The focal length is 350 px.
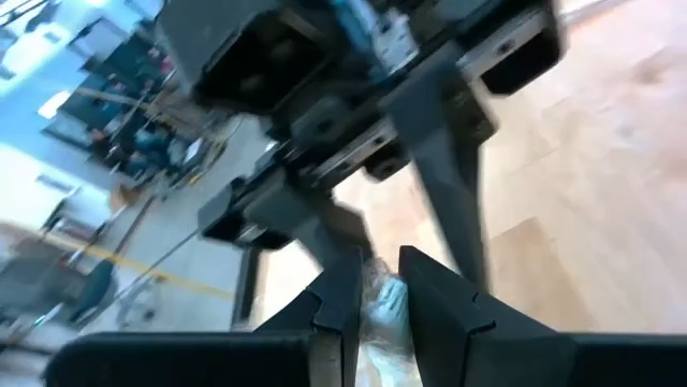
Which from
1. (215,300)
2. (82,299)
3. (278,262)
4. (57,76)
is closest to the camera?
(278,262)

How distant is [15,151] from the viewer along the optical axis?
412.4cm

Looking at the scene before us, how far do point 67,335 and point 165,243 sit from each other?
47.14 inches

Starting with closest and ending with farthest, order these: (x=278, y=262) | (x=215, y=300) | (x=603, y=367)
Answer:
(x=603, y=367) < (x=278, y=262) < (x=215, y=300)

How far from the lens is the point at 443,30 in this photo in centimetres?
12.9

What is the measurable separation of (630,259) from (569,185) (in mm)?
65

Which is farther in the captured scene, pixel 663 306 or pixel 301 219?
pixel 663 306

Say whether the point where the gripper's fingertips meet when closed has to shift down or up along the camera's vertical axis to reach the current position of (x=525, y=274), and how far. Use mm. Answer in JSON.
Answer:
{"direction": "down", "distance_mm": 34}

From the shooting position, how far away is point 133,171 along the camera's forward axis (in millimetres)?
4300

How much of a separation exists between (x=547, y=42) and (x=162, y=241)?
439.0cm

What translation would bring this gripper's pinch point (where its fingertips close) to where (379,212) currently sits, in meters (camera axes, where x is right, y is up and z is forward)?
(0.026, 0.003, 0.266)

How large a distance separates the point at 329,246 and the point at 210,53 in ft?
0.268

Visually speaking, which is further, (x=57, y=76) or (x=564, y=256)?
(x=57, y=76)

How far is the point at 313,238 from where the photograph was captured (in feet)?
0.477

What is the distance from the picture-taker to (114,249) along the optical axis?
4.567 meters

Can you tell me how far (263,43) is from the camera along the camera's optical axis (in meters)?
0.116

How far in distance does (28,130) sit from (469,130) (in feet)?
18.241

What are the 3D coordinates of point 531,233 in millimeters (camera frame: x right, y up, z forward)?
(134, -26, 250)

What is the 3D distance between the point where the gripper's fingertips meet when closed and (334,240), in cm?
3.8

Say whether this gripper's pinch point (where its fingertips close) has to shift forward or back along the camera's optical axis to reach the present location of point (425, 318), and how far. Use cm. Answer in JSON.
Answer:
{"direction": "back", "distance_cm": 2.9}

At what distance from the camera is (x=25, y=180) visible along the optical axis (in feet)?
13.972

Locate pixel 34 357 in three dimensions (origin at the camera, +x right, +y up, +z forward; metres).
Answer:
(-2.162, -1.112, 2.394)

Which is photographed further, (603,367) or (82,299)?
(82,299)

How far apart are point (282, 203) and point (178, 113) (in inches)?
182.31

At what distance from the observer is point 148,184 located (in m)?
4.650

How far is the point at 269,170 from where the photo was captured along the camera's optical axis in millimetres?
159

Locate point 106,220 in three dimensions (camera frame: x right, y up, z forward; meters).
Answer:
(-3.373, -0.335, 4.852)
